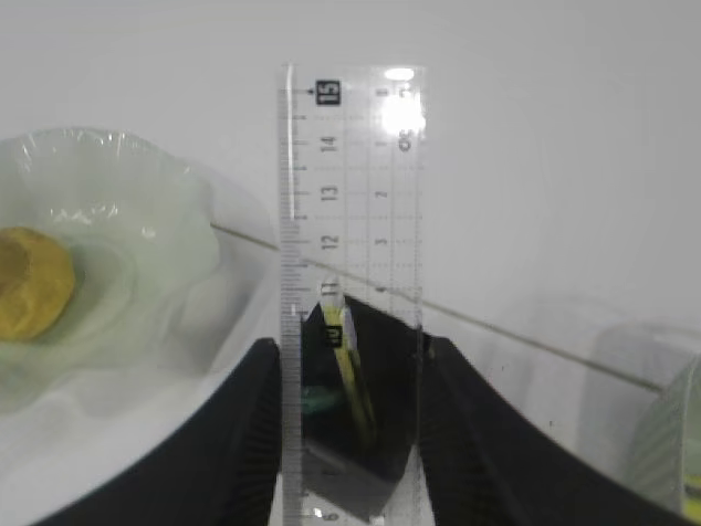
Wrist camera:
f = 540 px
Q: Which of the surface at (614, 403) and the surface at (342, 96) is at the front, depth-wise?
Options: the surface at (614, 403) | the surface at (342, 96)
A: the surface at (342, 96)
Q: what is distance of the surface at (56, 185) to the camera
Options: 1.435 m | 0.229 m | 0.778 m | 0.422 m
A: 0.422 m
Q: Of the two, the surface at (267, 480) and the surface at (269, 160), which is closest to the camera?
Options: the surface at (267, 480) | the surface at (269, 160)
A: the surface at (267, 480)
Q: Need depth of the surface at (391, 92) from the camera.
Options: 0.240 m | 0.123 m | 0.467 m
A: 0.123 m
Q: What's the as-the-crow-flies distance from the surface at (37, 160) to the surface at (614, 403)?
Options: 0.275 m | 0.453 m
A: 0.453 m
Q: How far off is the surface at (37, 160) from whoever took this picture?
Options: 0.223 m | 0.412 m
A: 0.412 m
